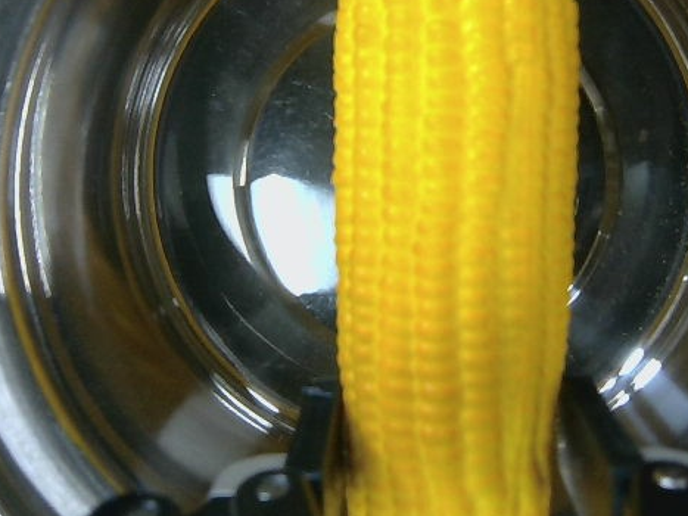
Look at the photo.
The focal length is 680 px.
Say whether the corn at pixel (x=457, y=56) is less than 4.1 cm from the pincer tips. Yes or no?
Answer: no
